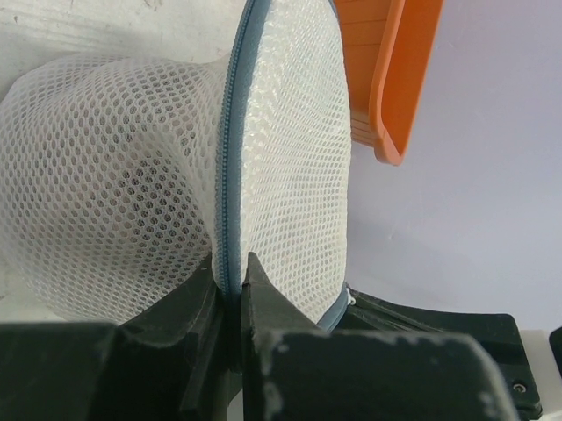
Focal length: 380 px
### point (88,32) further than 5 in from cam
Yes

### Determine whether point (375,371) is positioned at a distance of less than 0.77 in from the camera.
No

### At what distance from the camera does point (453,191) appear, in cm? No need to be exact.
About 71 cm.

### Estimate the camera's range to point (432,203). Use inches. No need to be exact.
29 in or so.

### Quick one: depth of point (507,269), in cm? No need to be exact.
Its depth is about 69 cm.

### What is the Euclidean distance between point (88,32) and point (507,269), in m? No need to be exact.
It comes to 0.73 m.

